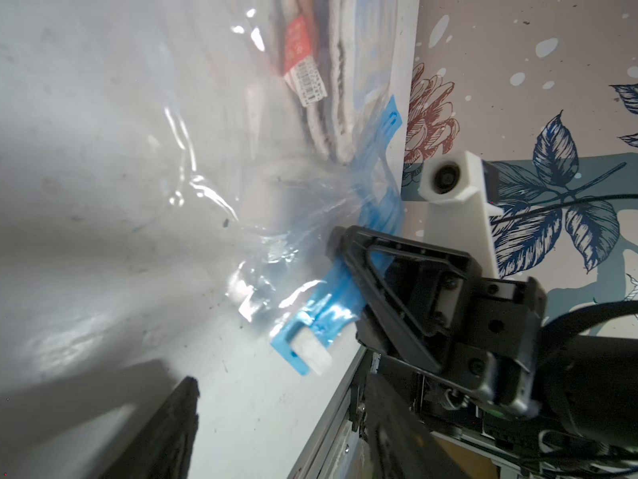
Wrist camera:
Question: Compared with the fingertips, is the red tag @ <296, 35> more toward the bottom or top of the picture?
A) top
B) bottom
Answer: A

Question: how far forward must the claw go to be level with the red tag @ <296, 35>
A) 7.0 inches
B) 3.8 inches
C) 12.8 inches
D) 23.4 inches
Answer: B

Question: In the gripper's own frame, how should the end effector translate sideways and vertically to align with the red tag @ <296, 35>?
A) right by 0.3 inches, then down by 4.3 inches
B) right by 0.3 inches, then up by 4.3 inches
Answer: B

